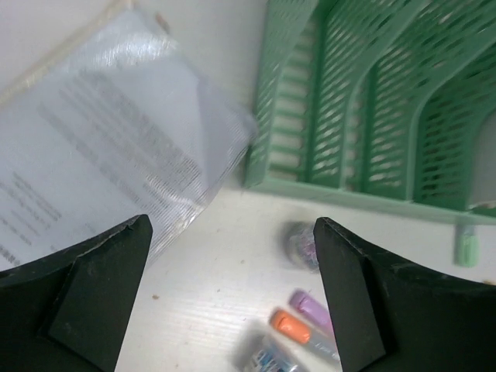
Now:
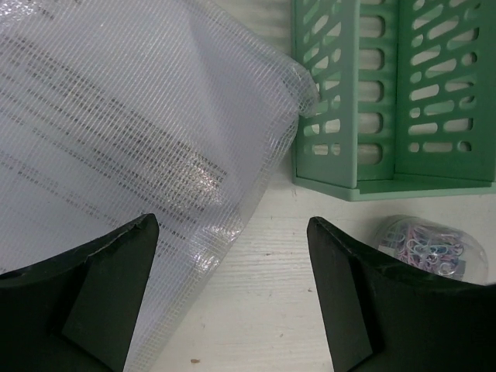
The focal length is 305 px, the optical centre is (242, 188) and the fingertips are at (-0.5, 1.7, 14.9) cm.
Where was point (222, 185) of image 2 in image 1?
[197, 179]
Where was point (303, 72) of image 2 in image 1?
[252, 119]
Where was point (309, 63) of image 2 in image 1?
[260, 115]
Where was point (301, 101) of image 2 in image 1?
[249, 134]
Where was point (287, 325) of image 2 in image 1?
[223, 284]
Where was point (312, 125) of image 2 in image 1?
[255, 150]
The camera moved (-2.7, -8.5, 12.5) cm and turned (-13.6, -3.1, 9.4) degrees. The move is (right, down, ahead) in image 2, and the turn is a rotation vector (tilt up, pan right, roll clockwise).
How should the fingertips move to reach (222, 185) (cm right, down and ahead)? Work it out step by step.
In image 1: (197, 179)
Lens distortion: small
With the camera's turn undone = (197, 179) rotated by (13.6, 3.1, -9.4) degrees = (206, 112)
Shift in y = 112 - 185 = -73 px
Pixels from centre = 112 - 188 = -76 px
Depth = (focal length × move down - pixels from centre × move ahead) / shift = (305 × (-8.5) - (-76) × 12.5) / (-73) = (-2592.5 - (-950)) / (-73) = -1642.5 / (-73) = 22.5 cm
Right of the camera = (x - centre x) × depth / focal length = (222 - 242) × 22.5 / 305 = -1.5 cm
Down from the camera = (y - centre y) × depth / focal length = (185 - 188) × 22.5 / 305 = -0.2 cm
From the fingertips = (right, down, depth) - fingertips = (-1.5, -0.2, 22.5) - (-0.5, 1.7, 14.9) = (-1.0, -1.9, 7.6) cm
Between the fingers? no
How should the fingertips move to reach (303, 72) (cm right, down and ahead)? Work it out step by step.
In image 1: (252, 119)
Lens distortion: small
With the camera's turn undone = (252, 119) rotated by (13.6, 3.1, -9.4) degrees = (251, 35)
Shift in x = 251 - 303 = -52 px
Pixels from centre = 251 - 242 = 9 px
Depth = (focal length × move right - pixels from centre × move ahead) / shift = (305 × (-2.7) - 9 × 12.5) / (-52) = (-823.5 - 112.5) / (-52) = -936 / (-52) = 18.0 cm
Right of the camera = (x - centre x) × depth / focal length = (303 - 242) × 18.0 / 305 = 3.6 cm
Down from the camera = (y - centre y) × depth / focal length = (72 - 188) × 18.0 / 305 = -6.8 cm
From the fingertips = (right, down, depth) - fingertips = (3.6, -6.8, 18.0) - (-0.5, 1.7, 14.9) = (4.1, -8.5, 3.1) cm
Between the fingers? no
